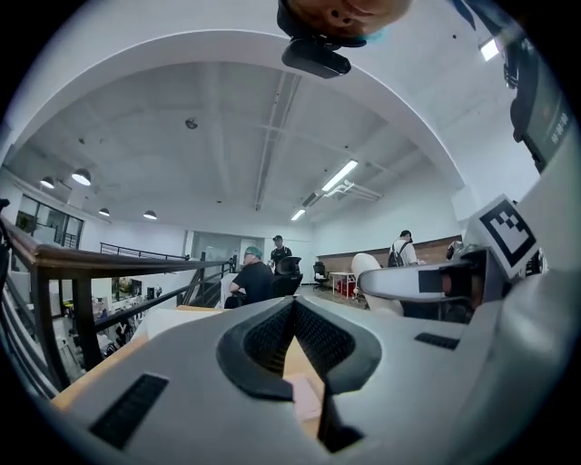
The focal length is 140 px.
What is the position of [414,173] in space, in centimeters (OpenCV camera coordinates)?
(277.1, -130.1, 233.8)

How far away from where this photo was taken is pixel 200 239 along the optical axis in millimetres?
5515

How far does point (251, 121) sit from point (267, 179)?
1695 millimetres

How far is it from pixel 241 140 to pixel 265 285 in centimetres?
294.8

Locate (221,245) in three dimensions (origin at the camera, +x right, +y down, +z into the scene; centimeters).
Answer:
(-318.9, 64.4, 578.8)

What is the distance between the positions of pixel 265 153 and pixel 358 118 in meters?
2.059

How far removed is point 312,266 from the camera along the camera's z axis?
638.3 cm

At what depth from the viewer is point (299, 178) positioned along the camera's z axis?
12.497 feet

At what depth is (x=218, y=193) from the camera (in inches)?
190.66

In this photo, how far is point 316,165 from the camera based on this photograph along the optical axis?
3.220 m

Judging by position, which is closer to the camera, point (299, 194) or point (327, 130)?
point (327, 130)

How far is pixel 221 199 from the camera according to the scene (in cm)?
526.7

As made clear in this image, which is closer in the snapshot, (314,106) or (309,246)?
(314,106)

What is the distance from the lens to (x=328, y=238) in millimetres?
5530

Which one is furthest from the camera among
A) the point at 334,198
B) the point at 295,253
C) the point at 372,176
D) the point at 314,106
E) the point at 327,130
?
the point at 295,253

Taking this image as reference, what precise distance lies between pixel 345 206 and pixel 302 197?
1572 mm

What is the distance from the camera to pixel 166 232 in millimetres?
4593
